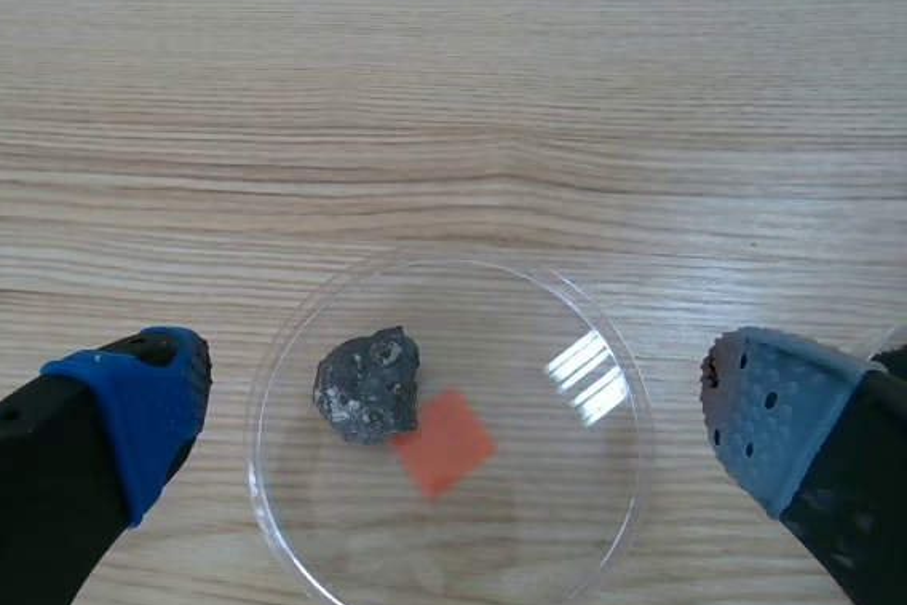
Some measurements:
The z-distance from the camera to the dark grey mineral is 0.16 metres.
